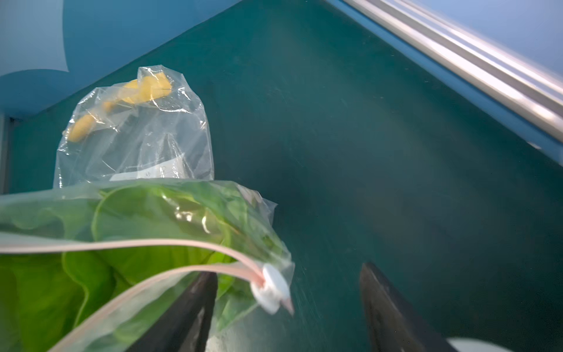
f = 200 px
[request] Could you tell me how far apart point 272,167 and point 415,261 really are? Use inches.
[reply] 8.2 inches.
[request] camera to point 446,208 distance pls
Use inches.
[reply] 9.5 inches.
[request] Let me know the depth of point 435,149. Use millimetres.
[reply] 273 millimetres.
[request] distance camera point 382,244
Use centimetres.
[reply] 23.7 centimetres.
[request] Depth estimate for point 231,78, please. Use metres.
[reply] 0.395 metres.
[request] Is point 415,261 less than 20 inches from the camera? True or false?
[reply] True.
